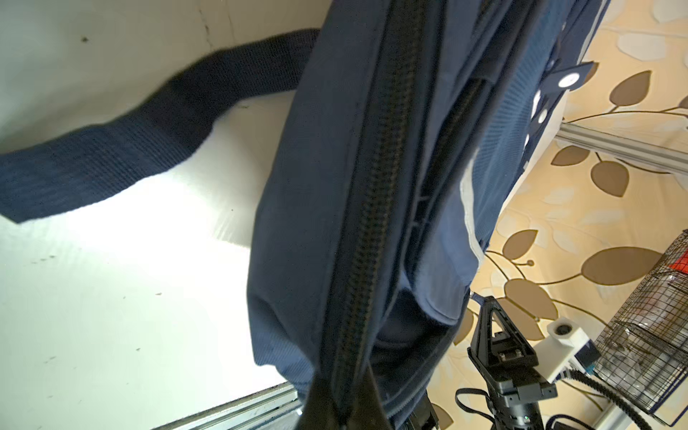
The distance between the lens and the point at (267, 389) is 0.308 m.
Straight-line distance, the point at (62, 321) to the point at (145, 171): 0.092 m.
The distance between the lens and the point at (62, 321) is 0.126 m.
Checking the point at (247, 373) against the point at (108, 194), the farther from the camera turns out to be the point at (247, 373).
